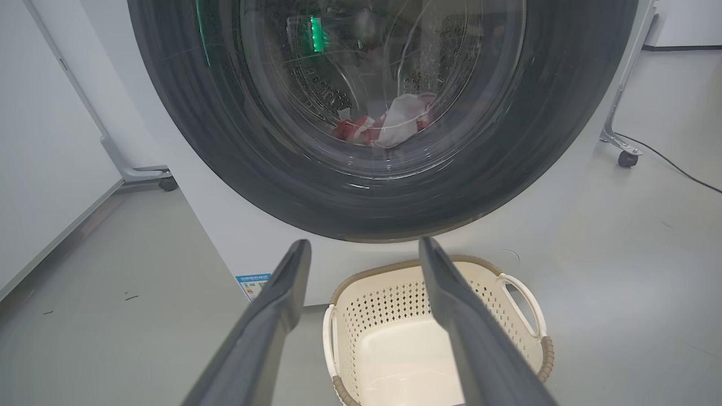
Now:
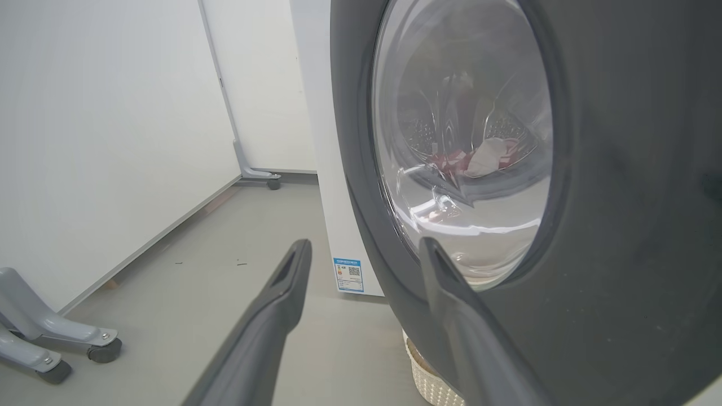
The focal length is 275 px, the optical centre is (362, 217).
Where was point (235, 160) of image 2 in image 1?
[110, 162]
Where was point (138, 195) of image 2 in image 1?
out of view
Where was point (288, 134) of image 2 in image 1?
hidden
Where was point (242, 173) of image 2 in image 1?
[124, 177]
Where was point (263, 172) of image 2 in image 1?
[151, 172]
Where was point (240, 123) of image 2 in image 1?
[103, 114]
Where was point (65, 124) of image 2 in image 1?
out of view
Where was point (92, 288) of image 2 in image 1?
out of view
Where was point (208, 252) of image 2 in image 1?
[86, 291]
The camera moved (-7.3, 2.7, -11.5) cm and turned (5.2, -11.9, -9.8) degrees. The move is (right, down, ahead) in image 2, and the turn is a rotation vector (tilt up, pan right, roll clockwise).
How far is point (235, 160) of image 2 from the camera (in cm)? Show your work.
Same point in image 1: (110, 162)
Lens distortion: too large to triangulate
Depth by eye ≈ 126.7 cm
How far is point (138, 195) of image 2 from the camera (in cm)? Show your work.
Same point in image 1: out of view, so can't triangulate
Depth by eye ≈ 82.4 cm
